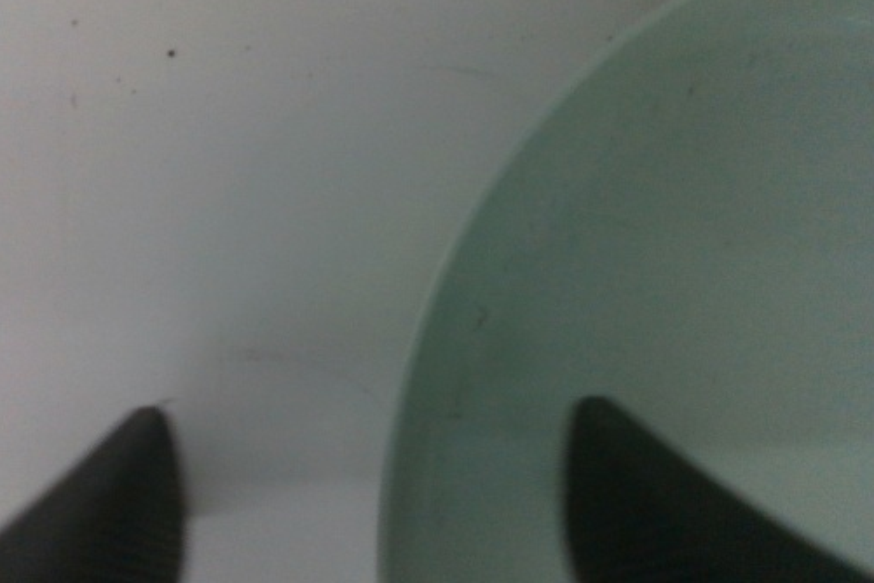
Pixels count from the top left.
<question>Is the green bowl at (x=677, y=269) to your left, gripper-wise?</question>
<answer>No.</answer>
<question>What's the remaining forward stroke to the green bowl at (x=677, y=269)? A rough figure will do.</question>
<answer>~0.03 meters.</answer>
